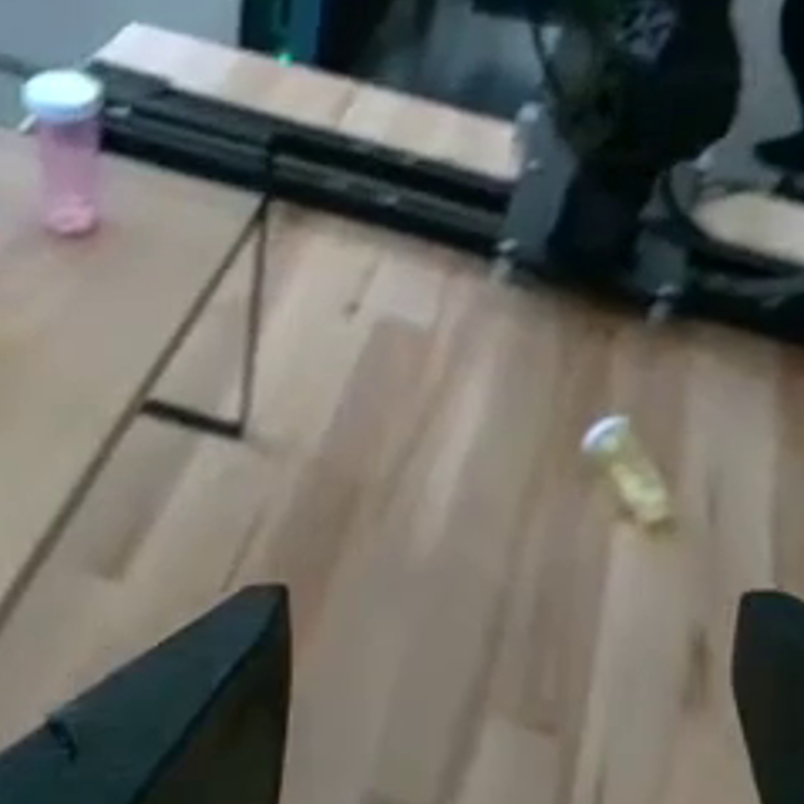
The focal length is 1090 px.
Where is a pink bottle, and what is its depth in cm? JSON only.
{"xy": [65, 95], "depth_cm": 40.8}
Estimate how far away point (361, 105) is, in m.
0.842
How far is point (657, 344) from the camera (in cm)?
70.1
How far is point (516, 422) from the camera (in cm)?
62.9
